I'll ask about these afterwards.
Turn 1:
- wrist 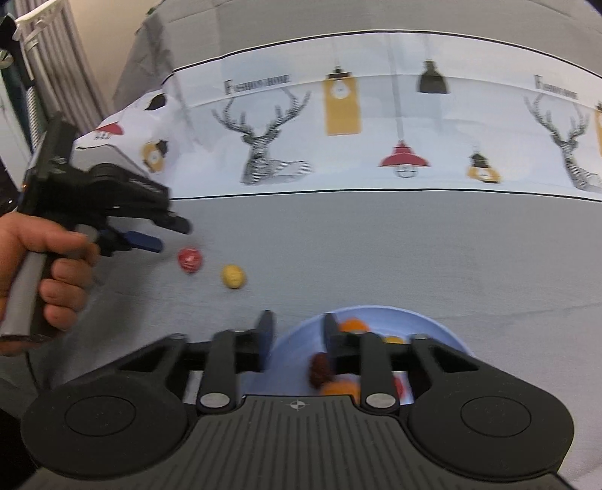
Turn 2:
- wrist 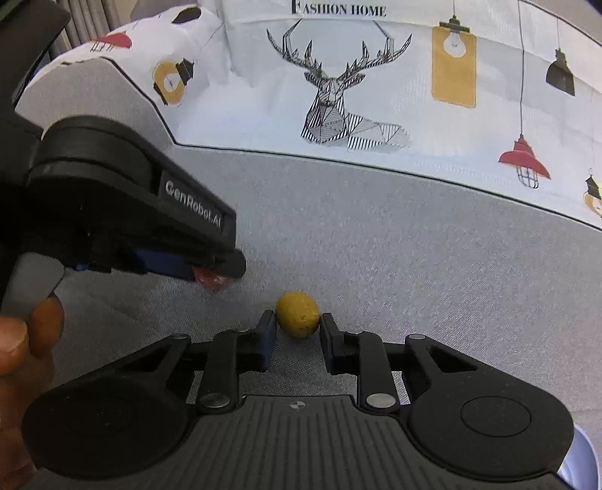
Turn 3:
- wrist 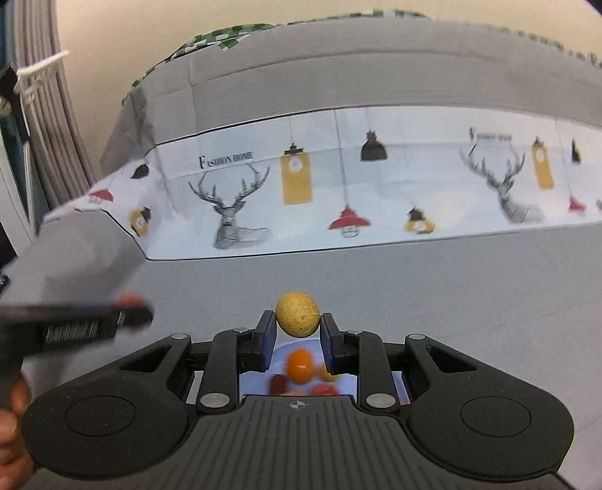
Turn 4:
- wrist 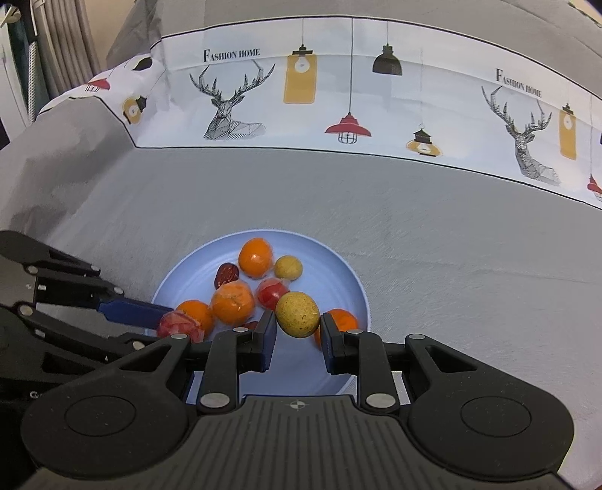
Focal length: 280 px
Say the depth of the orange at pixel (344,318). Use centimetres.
22.0
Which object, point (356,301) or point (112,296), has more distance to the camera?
point (356,301)
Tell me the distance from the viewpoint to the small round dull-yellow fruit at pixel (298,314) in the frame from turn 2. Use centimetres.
14.7
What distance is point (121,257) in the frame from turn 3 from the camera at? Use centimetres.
46.5
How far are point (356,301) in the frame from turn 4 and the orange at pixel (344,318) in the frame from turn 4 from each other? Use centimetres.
2.9
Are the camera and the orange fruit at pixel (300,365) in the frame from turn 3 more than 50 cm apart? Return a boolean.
False
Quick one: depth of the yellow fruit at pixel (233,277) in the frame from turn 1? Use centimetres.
31.0
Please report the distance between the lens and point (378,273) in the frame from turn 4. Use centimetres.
28.4
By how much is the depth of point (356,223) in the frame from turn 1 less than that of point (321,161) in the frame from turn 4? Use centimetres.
6.3
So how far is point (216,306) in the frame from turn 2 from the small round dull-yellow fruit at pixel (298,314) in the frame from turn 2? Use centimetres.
7.2
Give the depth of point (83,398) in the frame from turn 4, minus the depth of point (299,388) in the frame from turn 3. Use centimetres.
-24.2
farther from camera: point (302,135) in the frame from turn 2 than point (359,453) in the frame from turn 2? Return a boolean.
True
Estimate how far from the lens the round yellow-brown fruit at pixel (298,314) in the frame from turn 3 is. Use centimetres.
14.0
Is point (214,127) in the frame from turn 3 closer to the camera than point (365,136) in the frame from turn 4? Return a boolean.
False
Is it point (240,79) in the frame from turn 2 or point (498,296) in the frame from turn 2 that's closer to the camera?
point (498,296) in the frame from turn 2
